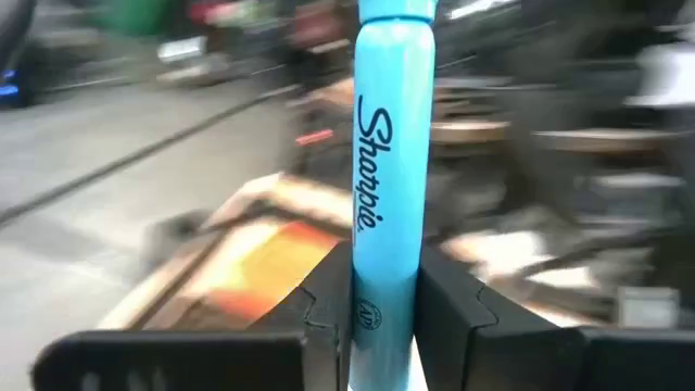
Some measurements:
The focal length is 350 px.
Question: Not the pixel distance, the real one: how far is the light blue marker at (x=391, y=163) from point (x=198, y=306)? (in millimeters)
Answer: 442 millimeters

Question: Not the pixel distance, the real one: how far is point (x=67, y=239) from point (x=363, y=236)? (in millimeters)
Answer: 2145 millimeters

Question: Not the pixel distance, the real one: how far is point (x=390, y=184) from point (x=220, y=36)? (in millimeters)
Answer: 4864 millimeters

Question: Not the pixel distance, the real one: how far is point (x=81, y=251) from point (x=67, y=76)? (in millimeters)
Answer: 2841 millimeters

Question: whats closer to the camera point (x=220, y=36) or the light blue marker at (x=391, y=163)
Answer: the light blue marker at (x=391, y=163)

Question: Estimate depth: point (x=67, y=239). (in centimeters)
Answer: 171 centimeters

